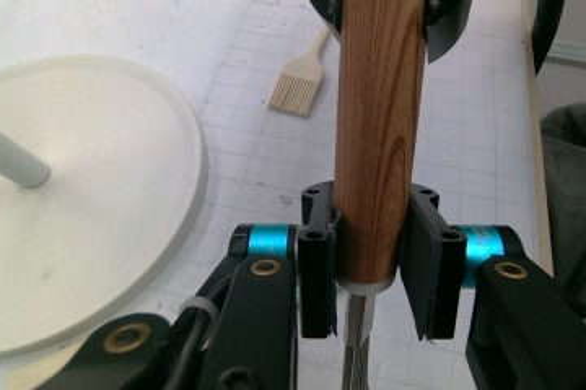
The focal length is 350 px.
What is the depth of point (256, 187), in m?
0.23
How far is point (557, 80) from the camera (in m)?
1.09
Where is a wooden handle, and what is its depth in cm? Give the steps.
Position in the image: (378, 137)
Endpoints: (336, 139), (414, 143)
Apparent span = √((414 − 336)² + (143 − 139)²) = 78 px
Real span ≈ 1.7 cm
Depth = focal length × real span / apparent span = 350 × 1.7 / 78 = 7.6 cm
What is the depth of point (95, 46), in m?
0.29
